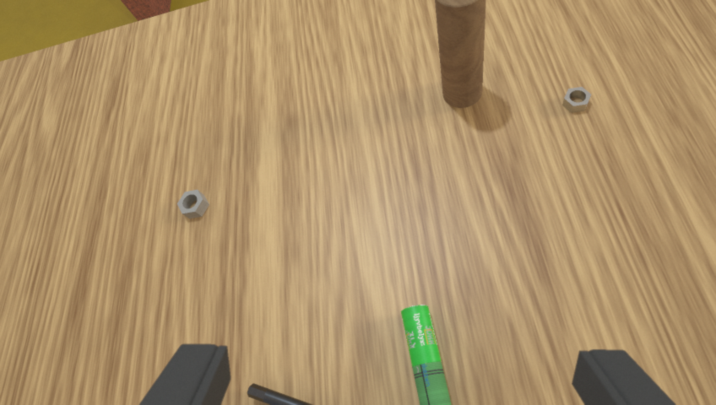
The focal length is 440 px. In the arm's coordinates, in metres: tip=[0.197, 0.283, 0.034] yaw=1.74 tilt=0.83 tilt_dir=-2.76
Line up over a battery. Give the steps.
Battery: pixel (425, 356)
Spot straight below the gripper: (435, 388)
Gap right in the picture: about -0.004 m
Gap up in the picture: about 0.014 m
Picture right, in the arm's axes = (cos(yaw), sin(yaw)) = (cos(1.74), sin(1.74)) = (-0.168, 0.986)
Picture up, in the arm's axes = (-sin(yaw), cos(yaw)) = (-0.986, -0.168)
Move = gap right * picture right + gap up * picture up = -0.004 * (-0.168, 0.986) + 0.014 * (-0.986, -0.168) = (-0.013, -0.006) m
Target = tip + move = (0.197, 0.283) + (-0.013, -0.006) = (0.184, 0.277) m
Distance to move = sqrt((-0.013)^2 + (-0.006)^2) = 0.014 m
Lined up to begin with (within 0.02 m)? 0.014 < 0.02, so yes
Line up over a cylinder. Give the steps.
Cylinder: pixel (461, 50)
Spot straight below the gripper: (435, 388)
Gap right in the picture: about 0.027 m
Gap up in the picture: about 0.165 m
Picture right, in the arm's axes = (cos(yaw), sin(yaw)) = (cos(1.74), sin(1.74)) = (-0.168, 0.986)
Picture up, in the arm's axes = (-sin(yaw), cos(yaw)) = (-0.986, -0.168)
Move = gap right * picture right + gap up * picture up = 0.027 * (-0.168, 0.986) + 0.165 * (-0.986, -0.168) = (-0.167, -0.001) m
Target = tip + move = (0.197, 0.283) + (-0.167, -0.001) = (0.030, 0.282) m
Distance to move = sqrt((-0.167)^2 + (-0.001)^2) = 0.167 m
Lined up to begin with (within 0.02 m)? 0.167 >= 0.02, so no
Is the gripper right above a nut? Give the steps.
Nut: pixel (579, 94)
Spot straight below the gripper: (435, 388)
Gap right in the picture: about 0.095 m
Gap up in the picture: about 0.161 m
Picture right, in the arm's axes = (cos(yaw), sin(yaw)) = (cos(1.74), sin(1.74)) = (-0.168, 0.986)
Picture up, in the arm's axes = (-sin(yaw), cos(yaw)) = (-0.986, -0.168)
Move = gap right * picture right + gap up * picture up = 0.095 * (-0.168, 0.986) + 0.161 * (-0.986, -0.168) = (-0.175, 0.067) m
Target = tip + move = (0.197, 0.283) + (-0.175, 0.067) = (0.022, 0.350) m
Distance to move = sqrt((-0.175)^2 + 0.067^2) = 0.187 m
Lined up (within 0.02 m)? 0.187 >= 0.02, so no
